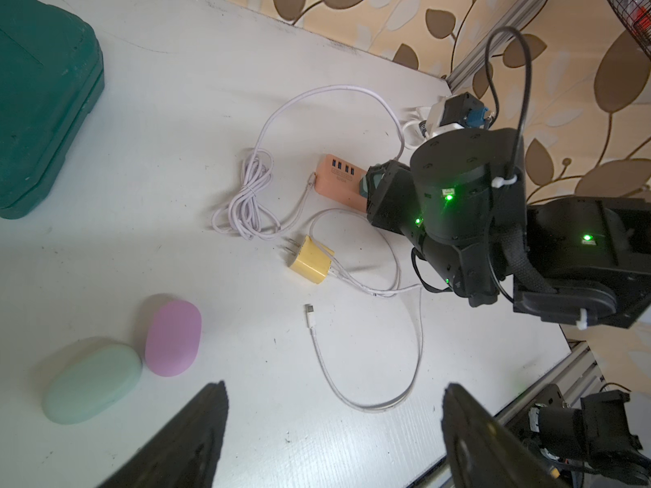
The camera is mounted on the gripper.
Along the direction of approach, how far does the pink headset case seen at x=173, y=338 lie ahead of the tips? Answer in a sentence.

The remaining forward travel before the fingers are even with the pink headset case seen at x=173, y=338 is 11.3 centimeters.

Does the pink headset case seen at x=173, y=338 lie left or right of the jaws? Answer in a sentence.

Relative to the end effector, the pink headset case seen at x=173, y=338 falls on the left.

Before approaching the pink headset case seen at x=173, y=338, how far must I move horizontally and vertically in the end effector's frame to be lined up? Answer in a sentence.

The sideways and vertical offset from the gripper's axis to the pink headset case seen at x=173, y=338 is 13.9 centimeters left and 8.6 centimeters down.

